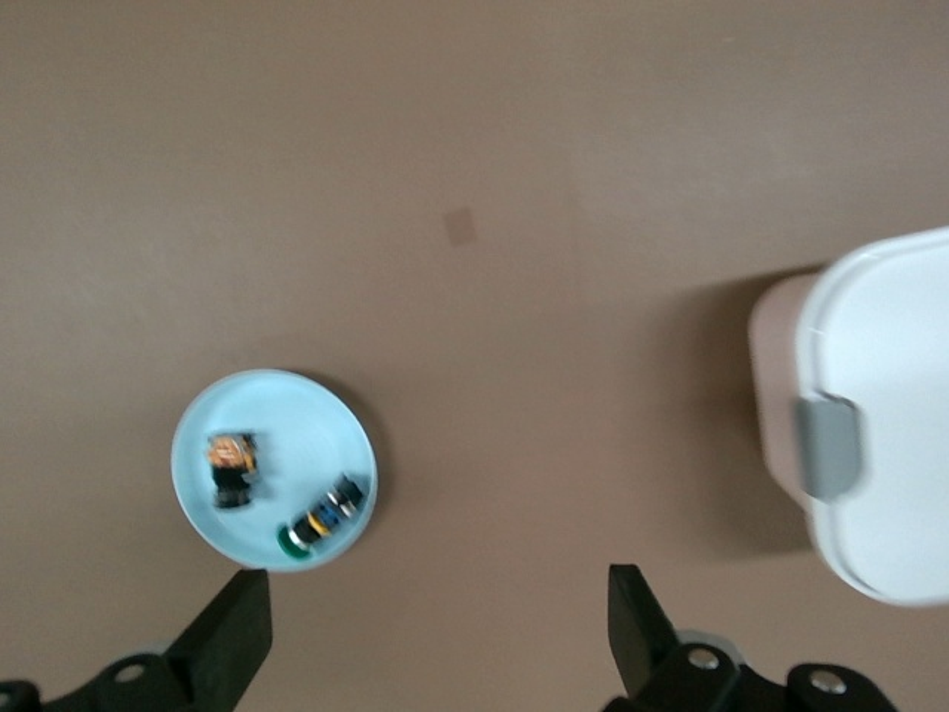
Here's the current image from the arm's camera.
**Question:** How far must you still advance to be level with the grey clip at (828, 422)? Roughly is fine.
**Answer:** Moving straight along its axis, the tool tip reaches the level of the grey clip at (828, 422) after 7in.

**Question:** From the jaws, how far left or right is the grey clip at (828, 422)? Roughly is fine.
**Answer:** The TCP must translate sideways to align with the grey clip at (828, 422), by 9in to the right.

**Question:** Does the end effector need a leftward or rightward shift to align with the light blue plate at (312, 438)?
**Answer:** To grasp the light blue plate at (312, 438), the jaws have to slide left.

**Question:** Would the gripper still be short of the light blue plate at (312, 438) after advancing 30in in the direction it points?
**Answer:** No.

